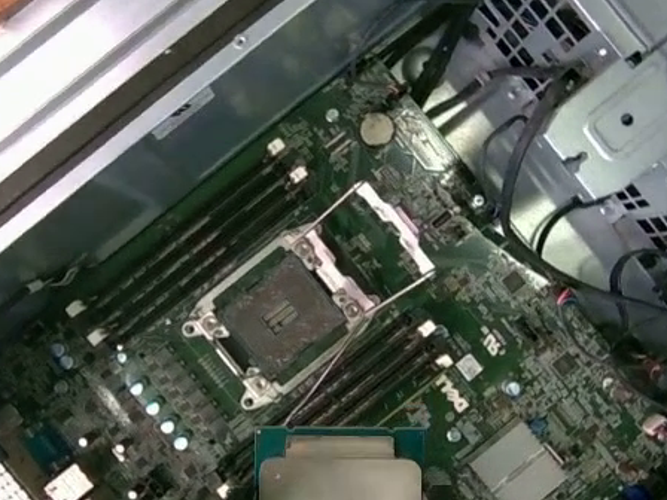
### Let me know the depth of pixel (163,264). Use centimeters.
roughly 34.4 cm

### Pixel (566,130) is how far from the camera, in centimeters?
roughly 28.2 cm

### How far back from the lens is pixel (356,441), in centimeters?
roughly 15.8 cm

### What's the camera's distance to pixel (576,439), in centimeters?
roughly 35.7 cm

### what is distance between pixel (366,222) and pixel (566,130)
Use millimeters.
roughly 122 mm

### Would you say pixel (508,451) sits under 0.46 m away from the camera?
yes

